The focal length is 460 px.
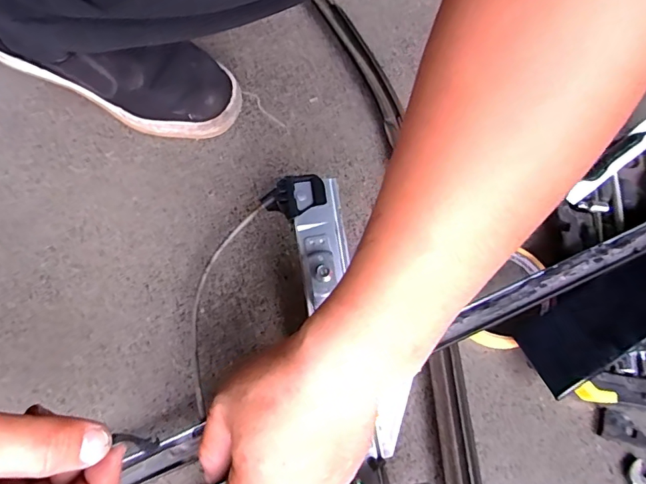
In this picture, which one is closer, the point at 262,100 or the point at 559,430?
the point at 559,430

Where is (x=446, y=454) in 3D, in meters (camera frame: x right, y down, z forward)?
(0.091, 0.159, 0.349)

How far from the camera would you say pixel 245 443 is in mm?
231

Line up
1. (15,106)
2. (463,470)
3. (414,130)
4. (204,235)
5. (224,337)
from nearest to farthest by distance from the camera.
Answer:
(414,130)
(463,470)
(224,337)
(204,235)
(15,106)

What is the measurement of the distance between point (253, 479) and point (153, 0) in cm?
25.5

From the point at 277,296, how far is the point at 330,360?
0.197m

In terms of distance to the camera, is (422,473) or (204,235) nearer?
(422,473)

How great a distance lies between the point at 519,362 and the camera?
15.40 inches

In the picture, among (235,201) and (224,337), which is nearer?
(224,337)

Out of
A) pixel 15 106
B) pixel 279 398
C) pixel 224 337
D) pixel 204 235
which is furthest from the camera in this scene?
pixel 15 106

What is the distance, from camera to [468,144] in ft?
0.596

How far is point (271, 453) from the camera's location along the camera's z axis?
0.225 m

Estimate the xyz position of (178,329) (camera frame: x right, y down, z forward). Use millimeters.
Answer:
(-127, 77, 394)

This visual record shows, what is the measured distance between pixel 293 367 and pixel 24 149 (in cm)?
41.4

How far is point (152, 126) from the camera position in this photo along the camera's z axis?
18.07 inches

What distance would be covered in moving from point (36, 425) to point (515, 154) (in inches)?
9.49

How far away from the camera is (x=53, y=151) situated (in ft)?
1.529

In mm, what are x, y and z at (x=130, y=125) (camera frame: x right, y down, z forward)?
(-203, -122, 469)

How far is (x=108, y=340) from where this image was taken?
388 millimetres

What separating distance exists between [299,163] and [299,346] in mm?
270

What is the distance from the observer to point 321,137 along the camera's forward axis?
18.95 inches

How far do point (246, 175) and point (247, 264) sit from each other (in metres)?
0.097

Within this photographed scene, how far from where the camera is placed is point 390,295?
205 mm
